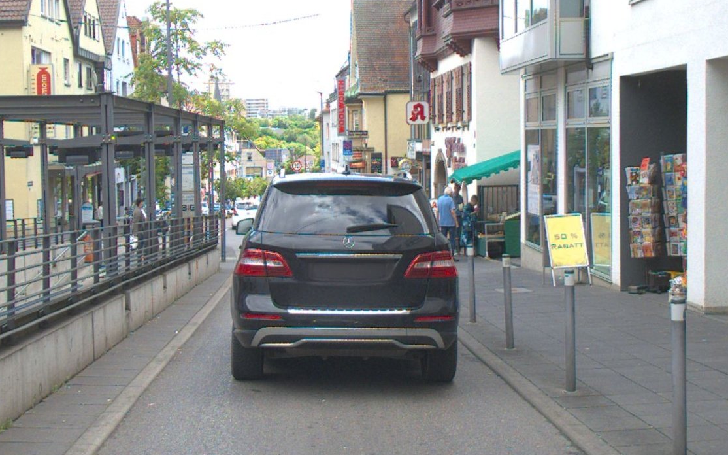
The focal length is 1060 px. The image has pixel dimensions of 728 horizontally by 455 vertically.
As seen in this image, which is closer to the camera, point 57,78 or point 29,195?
point 29,195

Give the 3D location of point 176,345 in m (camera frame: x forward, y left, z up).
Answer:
(11.04, 1.97, -1.18)

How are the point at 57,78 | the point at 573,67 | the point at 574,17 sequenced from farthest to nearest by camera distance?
the point at 57,78, the point at 573,67, the point at 574,17

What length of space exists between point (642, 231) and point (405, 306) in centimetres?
839

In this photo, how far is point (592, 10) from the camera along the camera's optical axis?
679 inches

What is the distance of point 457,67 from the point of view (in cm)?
3195

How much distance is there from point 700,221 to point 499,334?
3.07 metres

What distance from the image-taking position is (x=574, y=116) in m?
18.9

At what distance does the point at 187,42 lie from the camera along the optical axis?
105 ft

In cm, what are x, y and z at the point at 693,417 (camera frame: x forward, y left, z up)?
(729, -222, -122)

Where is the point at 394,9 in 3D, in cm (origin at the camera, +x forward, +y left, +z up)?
(6729, -193, 1329)

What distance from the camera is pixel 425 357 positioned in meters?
9.02

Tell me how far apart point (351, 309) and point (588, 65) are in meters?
10.6

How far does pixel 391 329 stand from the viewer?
8.08 metres

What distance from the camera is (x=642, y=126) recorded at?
1596 cm

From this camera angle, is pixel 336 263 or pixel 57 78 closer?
pixel 336 263

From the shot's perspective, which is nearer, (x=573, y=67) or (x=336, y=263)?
(x=336, y=263)

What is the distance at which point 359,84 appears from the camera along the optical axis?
211ft

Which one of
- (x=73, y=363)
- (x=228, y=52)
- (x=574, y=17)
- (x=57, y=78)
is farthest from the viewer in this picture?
(x=57, y=78)

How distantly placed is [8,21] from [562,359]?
38640 mm

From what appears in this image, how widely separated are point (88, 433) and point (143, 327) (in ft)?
18.6

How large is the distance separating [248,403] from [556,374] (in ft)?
9.42

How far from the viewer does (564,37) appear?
1742cm
